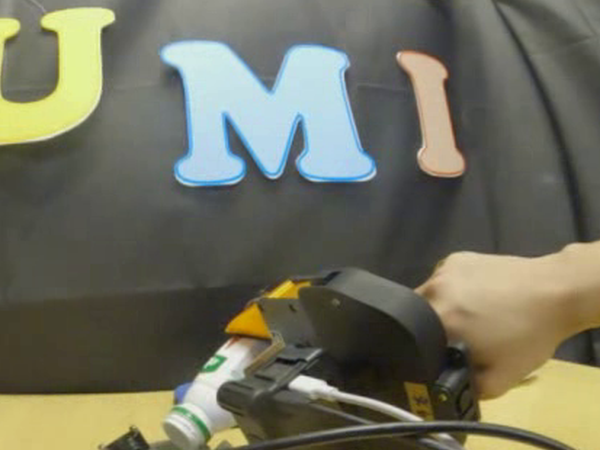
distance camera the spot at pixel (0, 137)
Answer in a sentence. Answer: From where the picture was taken, the spot at pixel (0, 137) is about 25.0 inches away.
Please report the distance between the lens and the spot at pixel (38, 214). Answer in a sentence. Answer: In camera coordinates, the spot at pixel (38, 214) has a depth of 25.5 inches.
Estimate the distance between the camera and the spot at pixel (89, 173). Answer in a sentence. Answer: In camera coordinates, the spot at pixel (89, 173) has a depth of 27.1 inches.
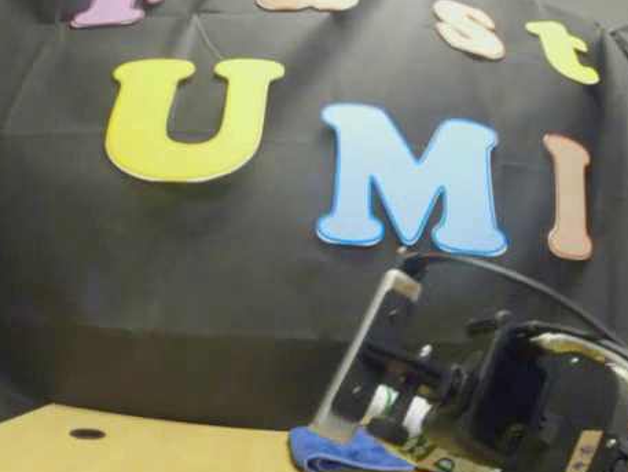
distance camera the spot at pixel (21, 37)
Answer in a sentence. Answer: From where the picture was taken, the spot at pixel (21, 37) is about 30.6 inches away.
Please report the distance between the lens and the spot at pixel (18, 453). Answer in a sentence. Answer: In camera coordinates, the spot at pixel (18, 453) has a depth of 16.6 inches.
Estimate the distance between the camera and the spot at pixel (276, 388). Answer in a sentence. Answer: In camera coordinates, the spot at pixel (276, 388) has a depth of 28.1 inches.
